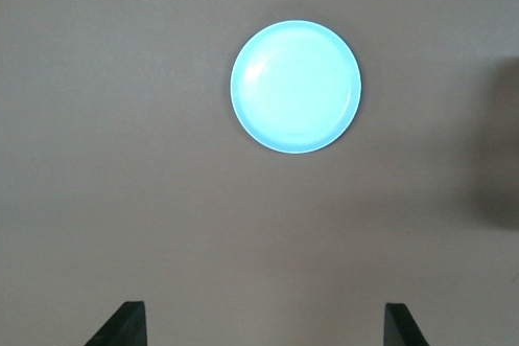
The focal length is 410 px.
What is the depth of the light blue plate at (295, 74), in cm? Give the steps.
Physical size ≈ 18.4 cm
Edge pixels: (296, 21), (296, 153)
Apparent size = 153 - 21 = 132 px
Distance = focal length * physical size / apparent size = 410 * 18.4 / 132 = 57.2 cm
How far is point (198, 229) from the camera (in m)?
0.64
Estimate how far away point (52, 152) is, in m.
0.63
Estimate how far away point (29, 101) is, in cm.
61.3
